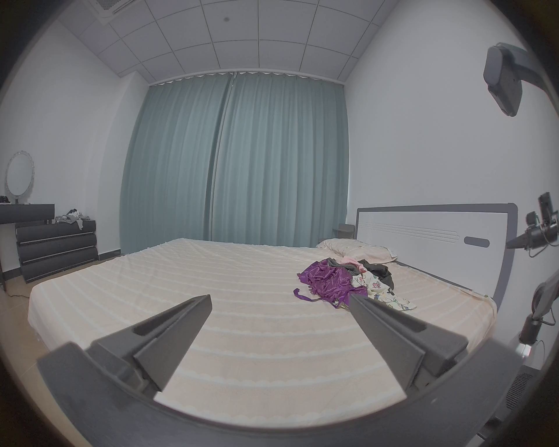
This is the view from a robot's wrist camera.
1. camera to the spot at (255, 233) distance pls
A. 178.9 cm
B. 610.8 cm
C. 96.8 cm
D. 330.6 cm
A.
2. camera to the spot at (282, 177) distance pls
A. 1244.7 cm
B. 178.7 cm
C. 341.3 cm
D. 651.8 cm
B.
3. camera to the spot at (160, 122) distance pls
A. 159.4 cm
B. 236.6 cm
A.
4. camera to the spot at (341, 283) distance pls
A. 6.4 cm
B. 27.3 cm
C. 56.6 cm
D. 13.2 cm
C.
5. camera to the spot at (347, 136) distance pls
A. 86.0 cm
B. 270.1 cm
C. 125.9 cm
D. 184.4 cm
D.
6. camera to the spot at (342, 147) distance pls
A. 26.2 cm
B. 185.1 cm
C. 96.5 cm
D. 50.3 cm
B.
